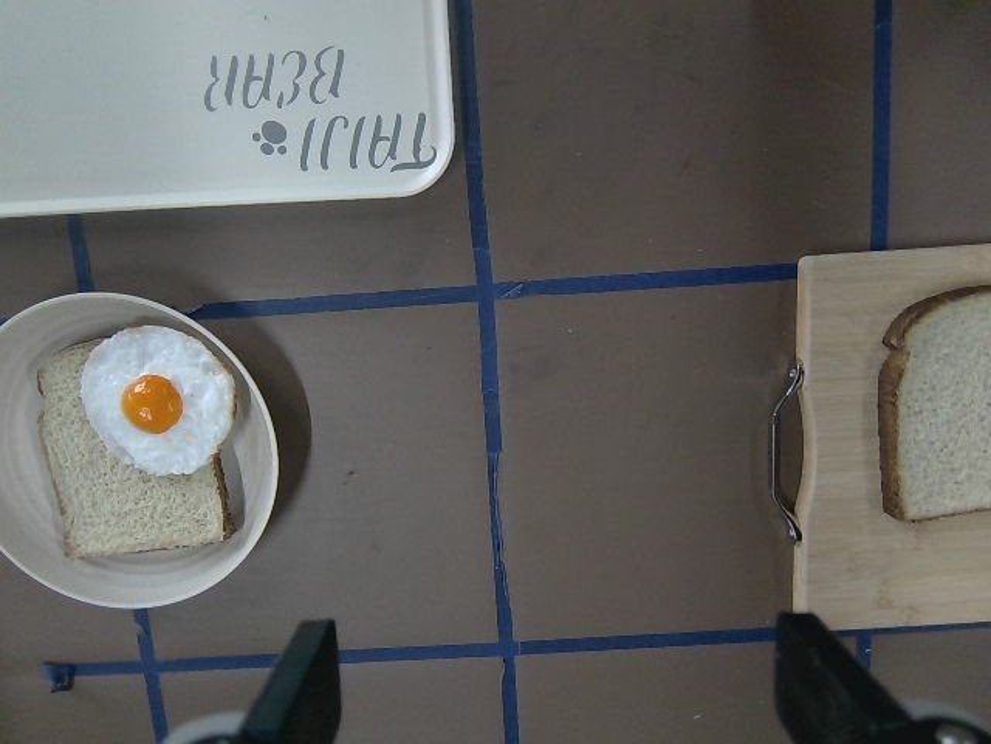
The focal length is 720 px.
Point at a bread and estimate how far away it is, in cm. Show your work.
Location: (934, 380)
Edge pixels: (934, 296), (934, 516)
Size in the image = 516 - 296 = 220 px
Real size ~ 13.2 cm
Distance from the camera = focal length * real size / size in the image = 720 * 13.2 / 220 = 43.2 cm
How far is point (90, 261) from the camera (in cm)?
44.0
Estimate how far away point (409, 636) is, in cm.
48.3
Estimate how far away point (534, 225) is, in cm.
43.2
